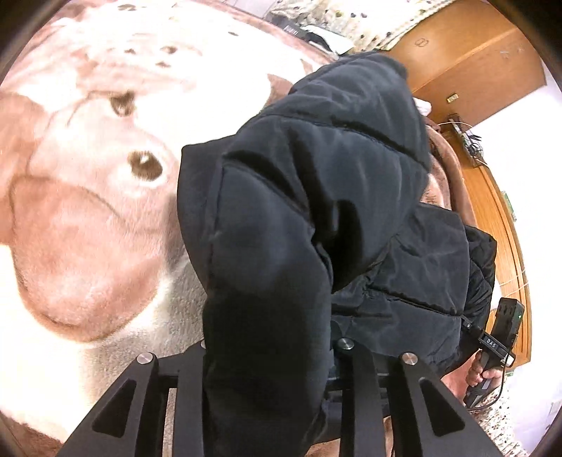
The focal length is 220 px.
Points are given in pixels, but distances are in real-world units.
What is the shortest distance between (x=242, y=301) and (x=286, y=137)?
0.068 m

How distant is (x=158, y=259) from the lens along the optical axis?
15.4 centimetres

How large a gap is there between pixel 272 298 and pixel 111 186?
0.572 ft

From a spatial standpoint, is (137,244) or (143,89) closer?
(137,244)

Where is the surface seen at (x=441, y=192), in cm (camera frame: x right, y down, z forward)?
(59.5, -19.3, 60.7)

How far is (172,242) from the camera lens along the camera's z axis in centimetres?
16.5

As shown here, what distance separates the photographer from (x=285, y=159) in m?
0.082

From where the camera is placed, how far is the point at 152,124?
0.575ft

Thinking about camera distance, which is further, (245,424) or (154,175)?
(154,175)

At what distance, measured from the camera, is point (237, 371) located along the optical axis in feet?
0.207

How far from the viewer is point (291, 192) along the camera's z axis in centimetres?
8.0

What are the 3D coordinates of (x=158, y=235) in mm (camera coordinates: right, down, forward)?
(-98, -8, 159)

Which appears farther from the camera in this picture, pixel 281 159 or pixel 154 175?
pixel 154 175

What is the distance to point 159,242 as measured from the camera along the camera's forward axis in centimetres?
15.8

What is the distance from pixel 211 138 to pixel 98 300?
19.8 cm

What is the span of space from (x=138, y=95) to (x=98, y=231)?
168mm

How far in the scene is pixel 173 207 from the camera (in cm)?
17.4
